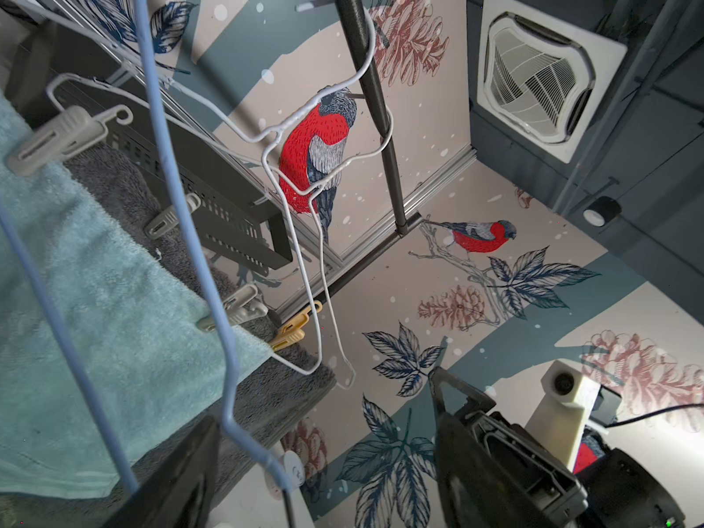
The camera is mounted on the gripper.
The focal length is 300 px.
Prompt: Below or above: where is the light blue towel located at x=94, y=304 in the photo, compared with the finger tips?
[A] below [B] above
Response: [B] above

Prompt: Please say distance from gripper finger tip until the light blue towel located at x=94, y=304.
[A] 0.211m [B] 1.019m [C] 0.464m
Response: [A] 0.211m

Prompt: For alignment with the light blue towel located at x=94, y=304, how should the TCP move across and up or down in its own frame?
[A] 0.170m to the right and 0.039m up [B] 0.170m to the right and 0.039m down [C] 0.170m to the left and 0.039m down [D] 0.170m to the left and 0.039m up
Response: [C] 0.170m to the left and 0.039m down

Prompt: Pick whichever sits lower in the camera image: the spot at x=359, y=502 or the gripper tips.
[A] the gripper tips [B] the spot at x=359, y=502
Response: [B] the spot at x=359, y=502

